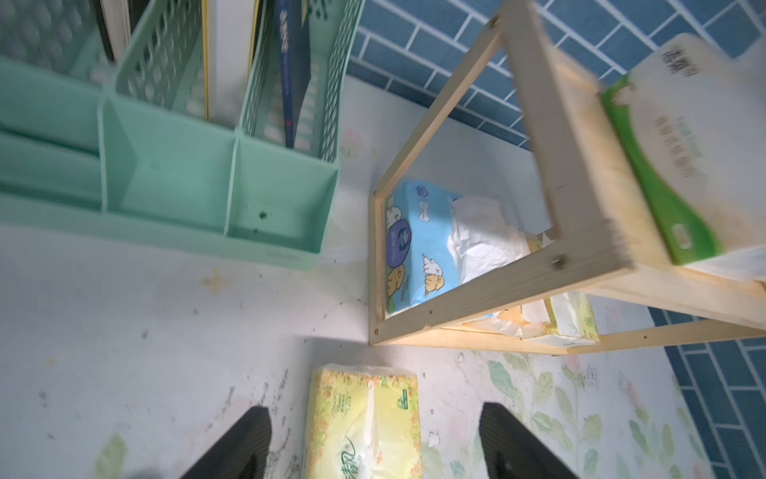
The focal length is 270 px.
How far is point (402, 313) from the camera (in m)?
0.236
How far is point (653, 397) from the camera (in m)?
0.481
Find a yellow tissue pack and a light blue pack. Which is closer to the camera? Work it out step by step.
Yellow tissue pack: pixel (363, 414), depth ≈ 22.2 cm
Light blue pack: pixel (421, 270), depth ≈ 25.6 cm
Compare the depths: 22.2 < 25.6
Closer to the camera: yellow tissue pack
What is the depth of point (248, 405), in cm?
22.9
